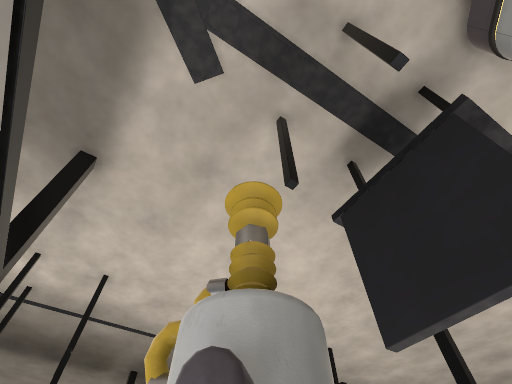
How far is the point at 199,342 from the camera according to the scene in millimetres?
62

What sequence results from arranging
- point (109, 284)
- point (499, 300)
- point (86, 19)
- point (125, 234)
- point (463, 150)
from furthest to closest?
point (109, 284) → point (125, 234) → point (86, 19) → point (463, 150) → point (499, 300)

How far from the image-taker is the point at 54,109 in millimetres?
1117

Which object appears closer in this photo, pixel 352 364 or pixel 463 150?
pixel 463 150

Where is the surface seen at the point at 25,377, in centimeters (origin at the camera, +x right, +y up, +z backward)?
(-217.5, -175.0, -271.4)

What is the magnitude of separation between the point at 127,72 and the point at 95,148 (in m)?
0.38

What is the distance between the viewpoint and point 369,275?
631mm

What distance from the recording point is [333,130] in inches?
46.13

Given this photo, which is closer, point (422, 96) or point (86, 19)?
point (86, 19)

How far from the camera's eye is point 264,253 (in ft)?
0.32

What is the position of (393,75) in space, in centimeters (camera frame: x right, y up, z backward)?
(49.7, 42.1, -104.0)

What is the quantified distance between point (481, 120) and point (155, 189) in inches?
48.03

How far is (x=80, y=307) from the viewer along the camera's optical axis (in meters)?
1.98

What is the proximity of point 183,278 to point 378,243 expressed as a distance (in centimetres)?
140.5

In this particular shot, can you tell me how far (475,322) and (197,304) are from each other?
9.045ft

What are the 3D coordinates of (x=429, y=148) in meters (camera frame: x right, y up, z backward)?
(0.386, 0.097, -0.640)

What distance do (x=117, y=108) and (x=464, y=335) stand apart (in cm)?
280.8

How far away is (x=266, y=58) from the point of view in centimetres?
99.7

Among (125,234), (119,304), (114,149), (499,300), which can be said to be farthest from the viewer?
(119,304)

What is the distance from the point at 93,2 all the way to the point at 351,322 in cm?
230.1

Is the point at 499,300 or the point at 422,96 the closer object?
the point at 499,300

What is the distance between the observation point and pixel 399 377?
8.922 feet

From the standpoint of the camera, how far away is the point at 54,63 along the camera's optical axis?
1.01 metres
